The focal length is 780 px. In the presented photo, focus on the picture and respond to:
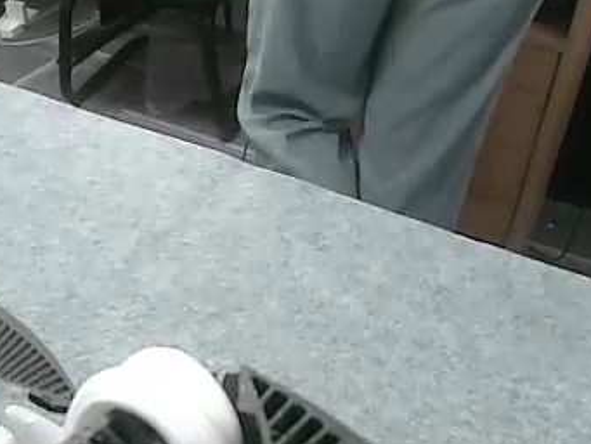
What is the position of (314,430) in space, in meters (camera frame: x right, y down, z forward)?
(0.003, 0.031, 0.116)

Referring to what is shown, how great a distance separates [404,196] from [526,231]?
533 mm

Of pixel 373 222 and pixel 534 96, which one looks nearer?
pixel 373 222

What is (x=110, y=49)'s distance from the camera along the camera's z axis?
2.105 metres

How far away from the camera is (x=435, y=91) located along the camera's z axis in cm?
97.9

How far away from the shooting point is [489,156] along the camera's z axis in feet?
4.723

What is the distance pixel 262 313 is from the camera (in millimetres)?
538

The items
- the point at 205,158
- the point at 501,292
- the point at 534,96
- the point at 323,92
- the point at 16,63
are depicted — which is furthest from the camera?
the point at 16,63

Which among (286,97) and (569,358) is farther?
(286,97)

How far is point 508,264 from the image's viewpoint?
58.7 centimetres

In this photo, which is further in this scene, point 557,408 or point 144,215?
point 144,215

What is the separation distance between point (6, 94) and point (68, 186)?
0.548 ft

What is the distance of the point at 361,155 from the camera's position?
1082 millimetres

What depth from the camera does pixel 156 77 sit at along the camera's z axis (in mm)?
1988

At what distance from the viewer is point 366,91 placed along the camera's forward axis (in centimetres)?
103.2

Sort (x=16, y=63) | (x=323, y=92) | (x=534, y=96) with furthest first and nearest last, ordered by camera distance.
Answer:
1. (x=16, y=63)
2. (x=534, y=96)
3. (x=323, y=92)

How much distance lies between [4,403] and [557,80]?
1.092 metres

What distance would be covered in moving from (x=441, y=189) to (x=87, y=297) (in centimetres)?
64.5

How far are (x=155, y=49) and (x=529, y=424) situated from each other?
70.13 inches

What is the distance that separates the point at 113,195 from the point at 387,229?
22.1 centimetres

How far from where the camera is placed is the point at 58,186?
0.638 metres

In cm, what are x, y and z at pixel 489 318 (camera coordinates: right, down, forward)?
(13.4, 6.6, 54.4)

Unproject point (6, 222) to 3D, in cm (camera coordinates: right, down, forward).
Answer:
(-22.3, 0.1, 60.1)
